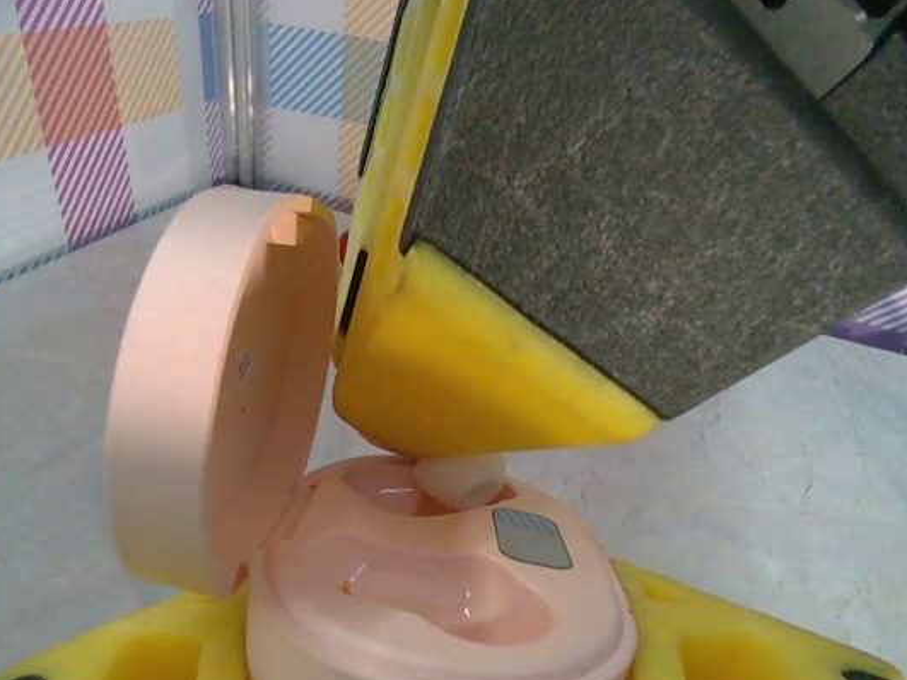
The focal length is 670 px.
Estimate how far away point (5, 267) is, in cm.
54.3
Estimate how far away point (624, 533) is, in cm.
36.2
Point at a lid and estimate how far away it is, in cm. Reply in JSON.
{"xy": [214, 400], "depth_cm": 4.9}
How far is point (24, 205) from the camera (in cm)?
54.7
